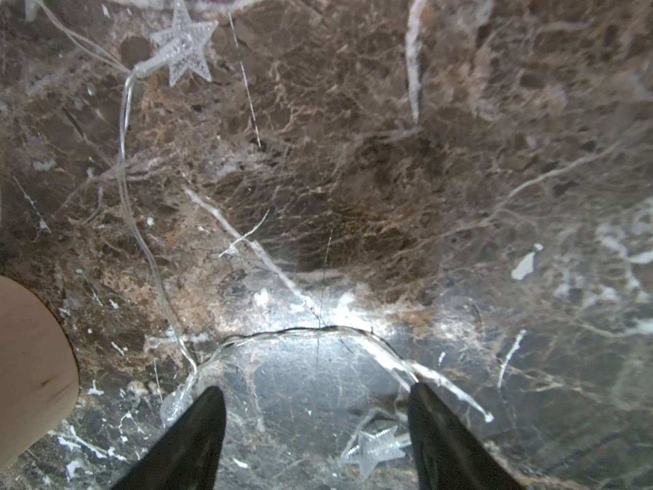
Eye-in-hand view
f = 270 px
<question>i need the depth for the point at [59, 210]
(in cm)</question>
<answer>14.6</answer>
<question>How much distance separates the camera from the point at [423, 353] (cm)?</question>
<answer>12.6</answer>
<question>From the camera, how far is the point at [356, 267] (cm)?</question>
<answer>12.3</answer>
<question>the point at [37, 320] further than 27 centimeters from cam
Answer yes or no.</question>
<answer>No.</answer>
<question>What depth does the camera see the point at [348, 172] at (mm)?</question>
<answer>114</answer>
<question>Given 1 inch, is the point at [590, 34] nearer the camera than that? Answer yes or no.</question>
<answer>No.</answer>
